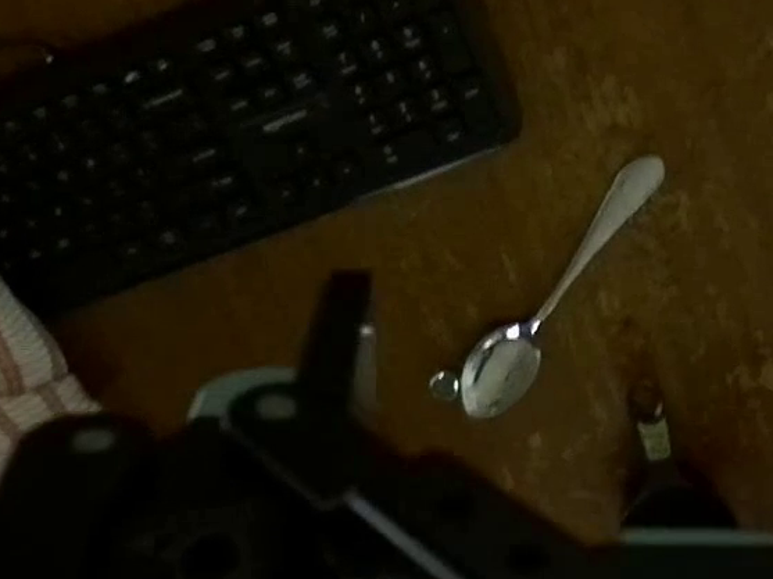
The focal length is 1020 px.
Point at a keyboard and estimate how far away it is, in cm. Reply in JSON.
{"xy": [310, 86], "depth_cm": 55.2}
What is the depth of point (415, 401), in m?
0.66
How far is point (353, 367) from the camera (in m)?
0.13
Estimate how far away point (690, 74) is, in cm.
56.5
